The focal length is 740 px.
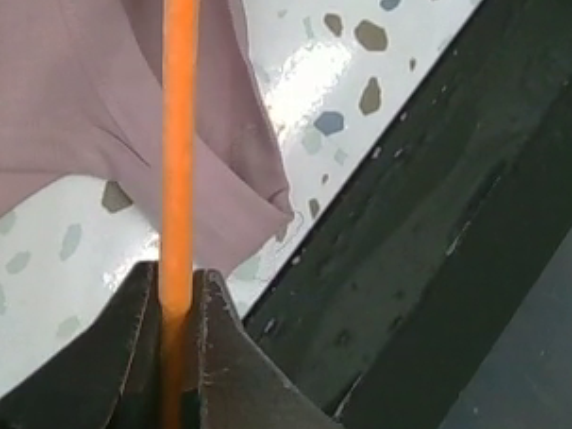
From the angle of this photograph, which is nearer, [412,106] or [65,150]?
[65,150]

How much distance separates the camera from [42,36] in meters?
0.283

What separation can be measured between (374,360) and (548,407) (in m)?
0.104

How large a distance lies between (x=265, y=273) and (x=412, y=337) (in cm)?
8.2

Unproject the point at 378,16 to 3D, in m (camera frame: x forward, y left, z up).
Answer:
(0.370, -0.046, 0.100)

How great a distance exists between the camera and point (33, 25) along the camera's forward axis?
28.0cm

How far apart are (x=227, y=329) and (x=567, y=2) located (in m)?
0.365

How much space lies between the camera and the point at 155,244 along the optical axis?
1.094 ft

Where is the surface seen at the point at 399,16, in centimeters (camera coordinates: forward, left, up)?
(37.4, -5.7, 10.1)

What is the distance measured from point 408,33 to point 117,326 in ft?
0.997

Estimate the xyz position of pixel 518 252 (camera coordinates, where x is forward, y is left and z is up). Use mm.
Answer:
(395, -119, -19)

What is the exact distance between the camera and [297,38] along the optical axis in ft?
1.165

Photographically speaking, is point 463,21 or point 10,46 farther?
point 463,21

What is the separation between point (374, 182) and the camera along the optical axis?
369 millimetres

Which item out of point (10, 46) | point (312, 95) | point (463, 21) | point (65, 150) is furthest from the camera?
point (463, 21)

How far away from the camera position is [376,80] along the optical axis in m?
0.371

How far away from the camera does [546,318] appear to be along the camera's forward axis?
402 millimetres

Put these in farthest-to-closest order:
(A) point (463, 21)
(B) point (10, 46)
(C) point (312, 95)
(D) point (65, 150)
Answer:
(A) point (463, 21) → (C) point (312, 95) → (D) point (65, 150) → (B) point (10, 46)

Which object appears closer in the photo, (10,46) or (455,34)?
(10,46)

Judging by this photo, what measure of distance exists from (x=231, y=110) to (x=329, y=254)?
0.086 m

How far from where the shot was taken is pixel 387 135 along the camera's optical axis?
1.221 ft

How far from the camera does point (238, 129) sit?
1.087ft

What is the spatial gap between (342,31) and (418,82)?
1.89 inches
